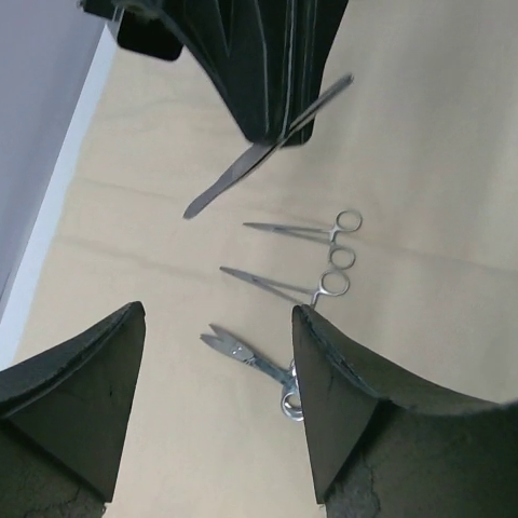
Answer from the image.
How far forward along the gripper's pointing direction does the thin silver scissors located at [338, 250] sit relative to the gripper's fingertips? 186 millimetres
Looking at the image, is the thin silver scissors located at [338, 250] situated on the gripper's left or right? right
